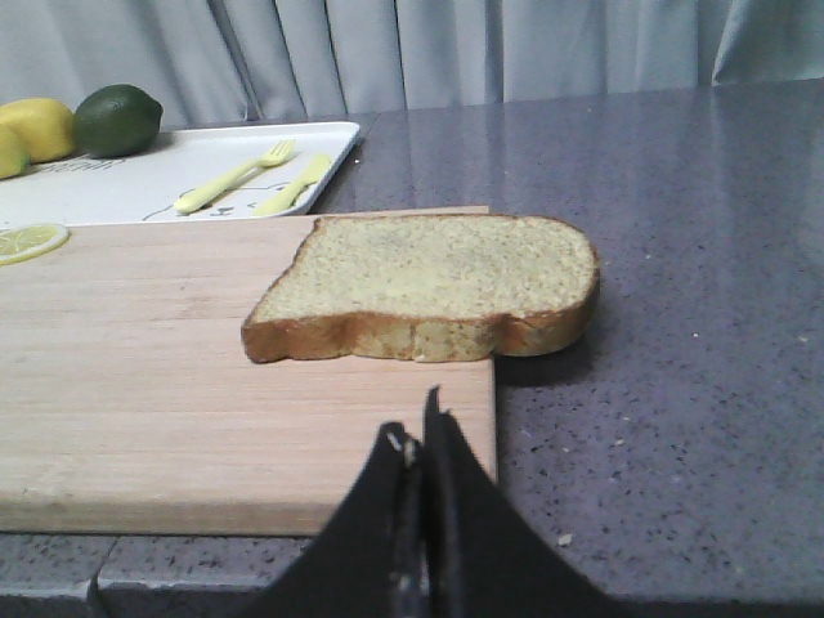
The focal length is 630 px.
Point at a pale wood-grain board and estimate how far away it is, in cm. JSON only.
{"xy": [142, 425], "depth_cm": 22.7}
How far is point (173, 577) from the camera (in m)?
0.186
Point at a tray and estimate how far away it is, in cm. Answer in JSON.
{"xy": [84, 189], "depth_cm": 54.0}
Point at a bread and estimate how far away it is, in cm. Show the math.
Position in the image: (430, 289)
Endpoints: (269, 289), (597, 286)
Size in the image = √((597 − 269)² + (289 − 286)²) = 328 px
Physical size ≈ 13.8 cm
Depth = focal length × physical size ÷ size in the image = 630 × 13.8 ÷ 328 = 26.5 cm
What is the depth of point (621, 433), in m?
0.224
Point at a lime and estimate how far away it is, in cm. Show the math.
Position in the image: (119, 116)
Endpoints: (118, 84), (118, 156)
Size in the image = 156 − 84 = 72 px
Physical size ≈ 6.7 cm
Depth = focal length × physical size ÷ size in the image = 630 × 6.7 ÷ 72 = 58.6 cm
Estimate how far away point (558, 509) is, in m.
0.197
